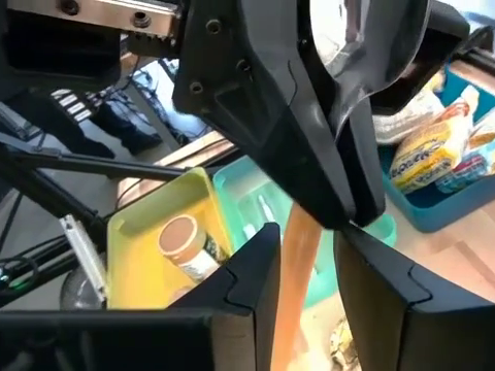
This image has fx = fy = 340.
Operator: Tell me whether the jaws would still fall short of the blue bin at (452, 206) once pushed 40 cm along their axis. Answer yes or no.
Robot: no
Operator: Is the blue bin at (452, 206) leftwards compared to the claw? Answer yes or no.
Robot: no
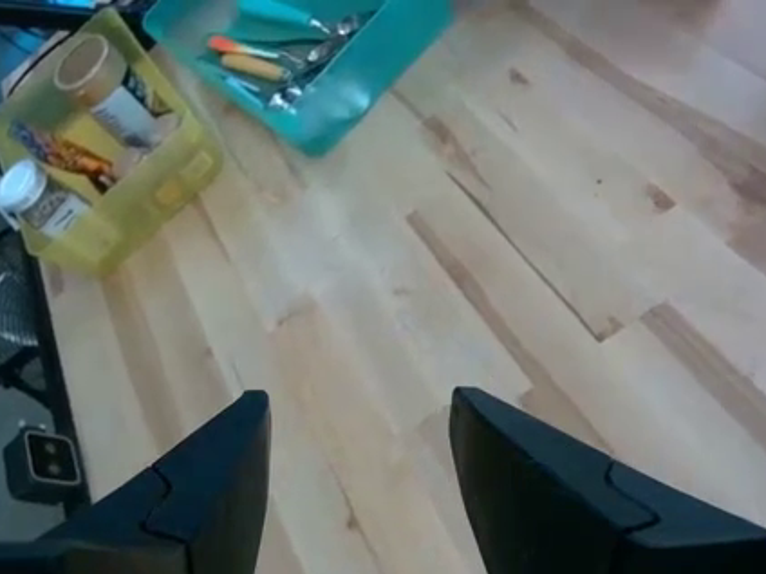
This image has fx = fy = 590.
Operator: Tell me whether the jaws would still fall short of the light blue bin at (326, 127) once pushed 100 cm along their axis. Answer yes or no.
Robot: no
